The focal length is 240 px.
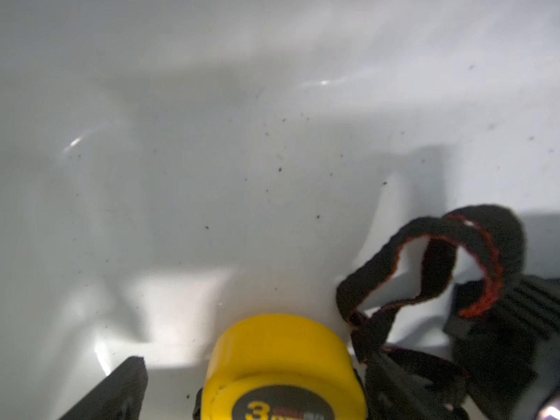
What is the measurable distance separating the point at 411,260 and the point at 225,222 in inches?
2.71

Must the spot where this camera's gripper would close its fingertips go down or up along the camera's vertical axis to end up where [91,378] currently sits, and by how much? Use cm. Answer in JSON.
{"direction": "down", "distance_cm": 1.8}

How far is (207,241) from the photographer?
8.3cm

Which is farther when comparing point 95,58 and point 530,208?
point 530,208

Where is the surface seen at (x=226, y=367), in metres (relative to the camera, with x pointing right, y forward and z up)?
(-0.019, 0.077, -0.051)

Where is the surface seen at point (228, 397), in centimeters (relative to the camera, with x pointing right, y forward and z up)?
(-1.8, 7.5, -6.0)

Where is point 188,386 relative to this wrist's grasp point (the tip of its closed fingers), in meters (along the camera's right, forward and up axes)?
(-0.033, 0.011, -0.021)

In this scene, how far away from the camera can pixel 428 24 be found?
0.07 meters

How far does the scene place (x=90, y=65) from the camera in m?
0.06

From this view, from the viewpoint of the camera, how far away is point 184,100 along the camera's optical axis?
0.221 ft

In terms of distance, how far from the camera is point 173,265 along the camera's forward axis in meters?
0.09

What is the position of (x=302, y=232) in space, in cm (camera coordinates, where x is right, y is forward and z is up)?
(0.7, 8.5, -0.8)

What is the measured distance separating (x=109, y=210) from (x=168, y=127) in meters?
0.04

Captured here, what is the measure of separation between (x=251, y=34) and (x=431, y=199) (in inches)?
2.86

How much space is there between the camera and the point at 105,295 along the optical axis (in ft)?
0.28

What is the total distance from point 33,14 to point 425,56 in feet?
0.35

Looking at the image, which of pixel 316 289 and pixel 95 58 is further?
pixel 316 289

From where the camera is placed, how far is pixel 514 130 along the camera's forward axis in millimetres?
78

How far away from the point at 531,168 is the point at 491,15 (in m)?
0.04

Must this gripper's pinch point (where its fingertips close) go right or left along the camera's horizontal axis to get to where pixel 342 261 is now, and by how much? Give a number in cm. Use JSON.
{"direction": "right", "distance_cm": 3.3}

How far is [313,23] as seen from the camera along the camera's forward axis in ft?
0.21

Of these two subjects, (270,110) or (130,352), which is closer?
(270,110)

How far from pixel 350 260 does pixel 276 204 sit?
3.4 centimetres

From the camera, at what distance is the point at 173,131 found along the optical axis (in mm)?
70

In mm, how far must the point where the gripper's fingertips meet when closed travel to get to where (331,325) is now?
34
